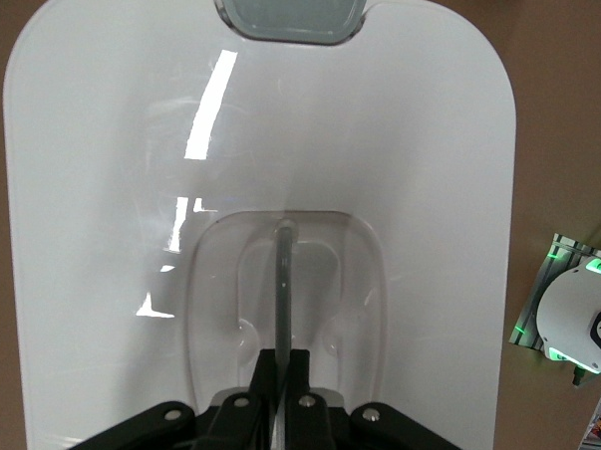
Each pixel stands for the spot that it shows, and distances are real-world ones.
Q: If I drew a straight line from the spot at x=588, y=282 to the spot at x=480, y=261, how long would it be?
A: Estimated: 53.2 cm.
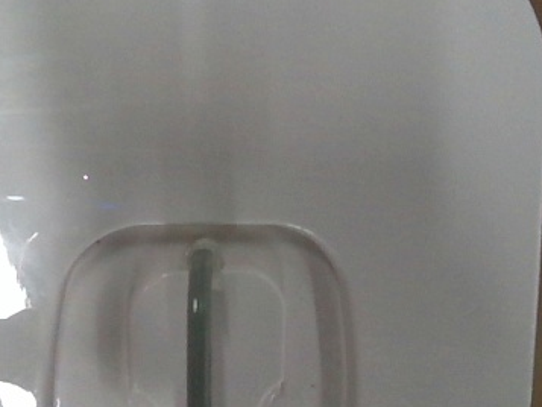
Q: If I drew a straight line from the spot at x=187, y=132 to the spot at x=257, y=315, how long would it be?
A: Estimated: 6.1 cm.
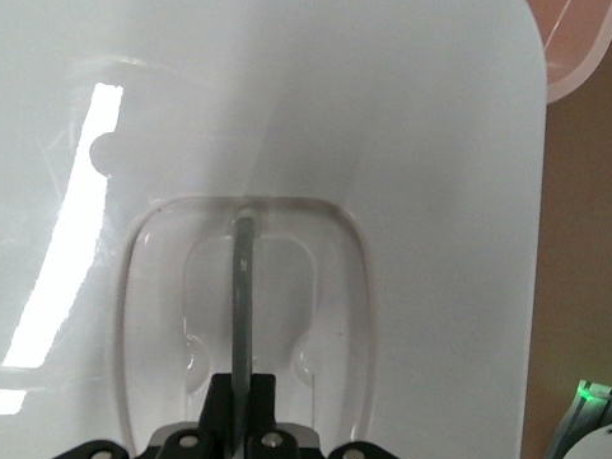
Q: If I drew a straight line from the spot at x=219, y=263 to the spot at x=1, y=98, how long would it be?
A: Estimated: 9.3 cm.
